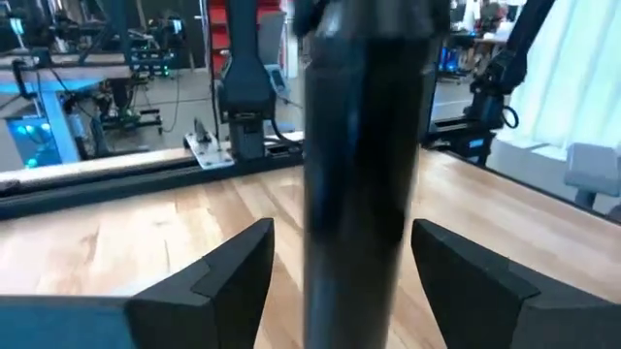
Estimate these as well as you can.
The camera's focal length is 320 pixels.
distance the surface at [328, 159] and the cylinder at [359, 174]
1.0 centimeters
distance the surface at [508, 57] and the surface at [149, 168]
70.0 centimeters
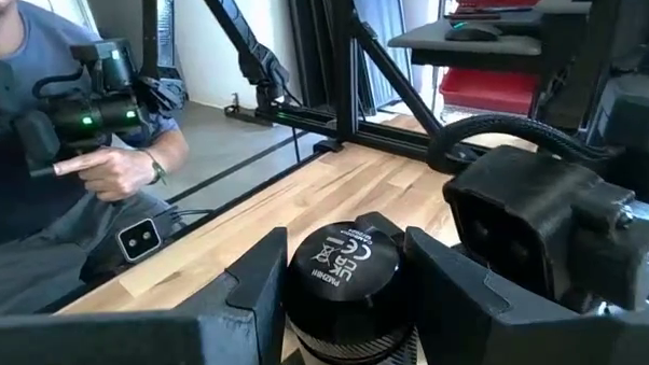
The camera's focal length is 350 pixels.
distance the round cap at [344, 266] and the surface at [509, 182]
9.1 centimeters
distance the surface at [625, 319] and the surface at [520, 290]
2.9 centimeters
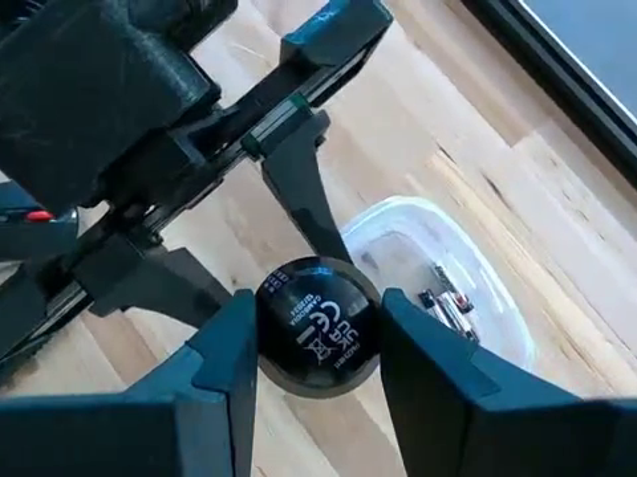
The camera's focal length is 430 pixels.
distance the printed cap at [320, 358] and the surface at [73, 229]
24.2 centimeters
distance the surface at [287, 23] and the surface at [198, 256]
18.6 centimeters
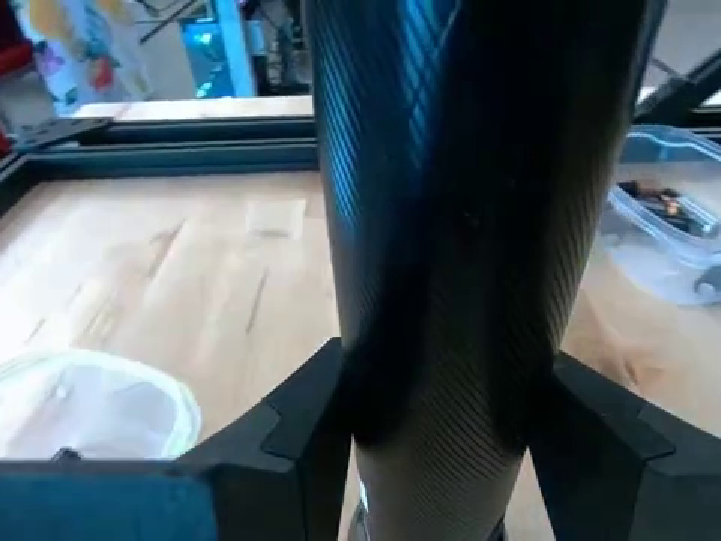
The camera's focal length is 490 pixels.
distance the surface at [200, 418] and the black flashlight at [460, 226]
21.3 centimeters
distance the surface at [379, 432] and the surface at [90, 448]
19.1 centimeters
